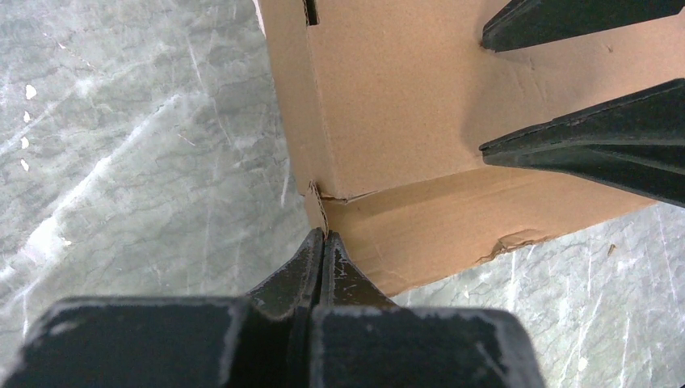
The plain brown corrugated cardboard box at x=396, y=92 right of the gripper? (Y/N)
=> Y
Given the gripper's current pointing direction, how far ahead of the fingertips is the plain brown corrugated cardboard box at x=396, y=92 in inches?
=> approximately 1.2 in
